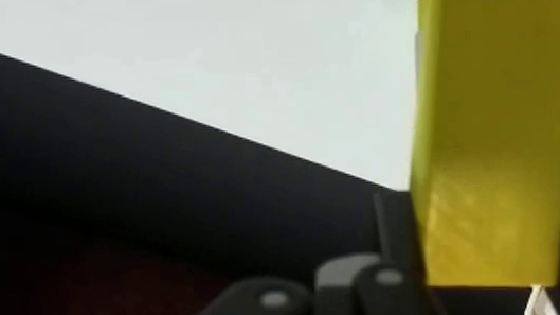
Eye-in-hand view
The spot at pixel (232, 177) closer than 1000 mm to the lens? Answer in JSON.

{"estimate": true}

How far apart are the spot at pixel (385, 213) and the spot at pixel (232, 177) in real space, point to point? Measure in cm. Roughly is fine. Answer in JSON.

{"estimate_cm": 67}

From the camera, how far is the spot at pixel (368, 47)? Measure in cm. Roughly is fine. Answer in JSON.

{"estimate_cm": 38}

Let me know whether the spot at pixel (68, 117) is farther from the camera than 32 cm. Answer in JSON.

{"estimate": true}

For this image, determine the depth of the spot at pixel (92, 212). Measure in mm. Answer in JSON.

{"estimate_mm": 907}

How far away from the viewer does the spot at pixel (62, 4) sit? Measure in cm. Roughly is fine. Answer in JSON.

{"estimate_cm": 39}

